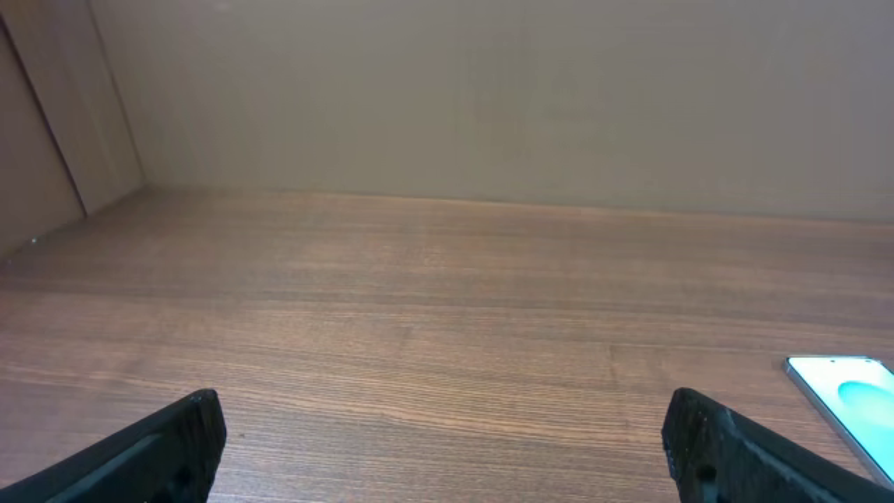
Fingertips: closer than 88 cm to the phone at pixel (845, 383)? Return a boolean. true
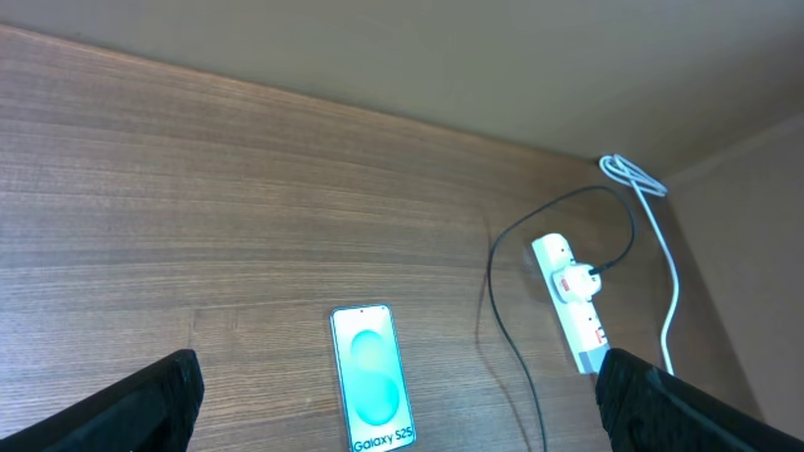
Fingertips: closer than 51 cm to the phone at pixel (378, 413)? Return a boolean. true
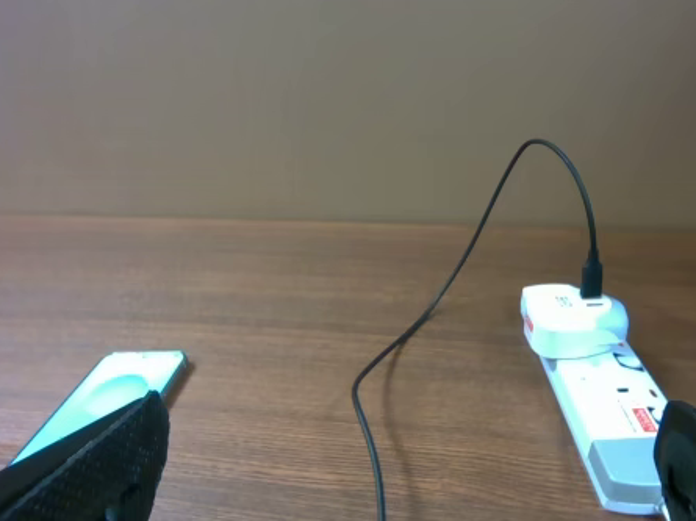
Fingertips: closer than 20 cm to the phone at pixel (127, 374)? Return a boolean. false
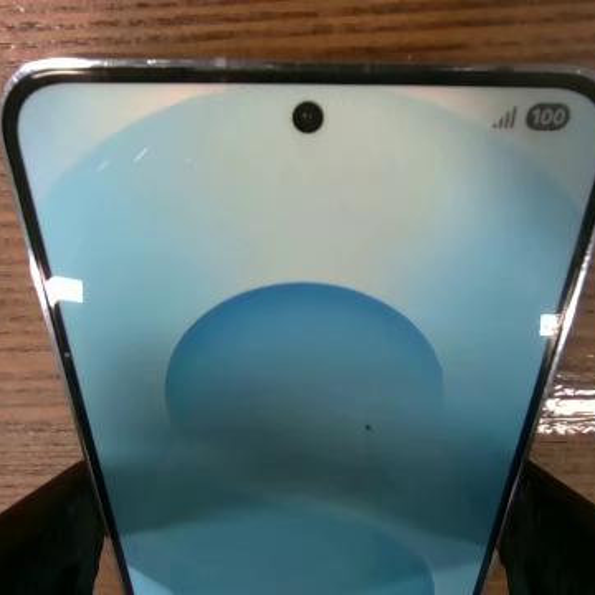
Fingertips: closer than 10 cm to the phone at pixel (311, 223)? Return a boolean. true
